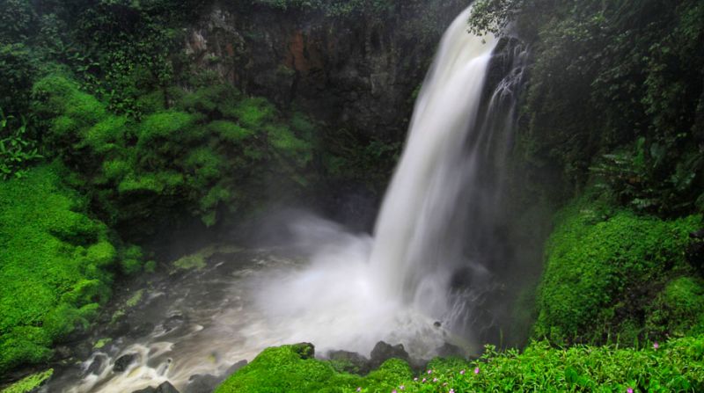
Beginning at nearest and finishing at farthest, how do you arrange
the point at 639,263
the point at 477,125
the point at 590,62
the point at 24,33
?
1. the point at 639,263
2. the point at 590,62
3. the point at 477,125
4. the point at 24,33

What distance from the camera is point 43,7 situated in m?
12.1

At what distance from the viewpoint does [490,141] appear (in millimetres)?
8609

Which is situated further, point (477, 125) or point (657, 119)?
point (477, 125)

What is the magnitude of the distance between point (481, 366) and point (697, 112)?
4.49 meters

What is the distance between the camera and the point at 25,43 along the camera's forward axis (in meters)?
11.6

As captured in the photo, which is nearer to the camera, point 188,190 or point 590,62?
point 590,62

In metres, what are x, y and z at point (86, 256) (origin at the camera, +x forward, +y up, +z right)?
(10.20, -1.52, -6.74)

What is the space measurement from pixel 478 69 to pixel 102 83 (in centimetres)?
1068

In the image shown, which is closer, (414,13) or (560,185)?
(560,185)

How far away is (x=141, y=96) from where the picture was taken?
474 inches

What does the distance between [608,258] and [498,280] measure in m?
3.24

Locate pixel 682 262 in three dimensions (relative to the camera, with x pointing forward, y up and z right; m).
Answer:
(4.82, -0.79, 3.97)

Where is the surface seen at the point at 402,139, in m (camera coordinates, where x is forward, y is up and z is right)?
(13.84, 1.97, 1.75)

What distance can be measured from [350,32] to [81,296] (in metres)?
10.9

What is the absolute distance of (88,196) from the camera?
1115 centimetres

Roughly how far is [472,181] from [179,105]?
8917mm

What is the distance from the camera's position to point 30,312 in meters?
8.62

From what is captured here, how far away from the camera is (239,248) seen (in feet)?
43.9

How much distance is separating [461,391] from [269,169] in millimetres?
10697

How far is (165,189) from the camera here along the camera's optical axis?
11555 millimetres

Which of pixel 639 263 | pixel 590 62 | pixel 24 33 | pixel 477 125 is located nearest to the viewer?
pixel 639 263

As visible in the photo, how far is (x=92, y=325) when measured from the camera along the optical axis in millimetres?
9305
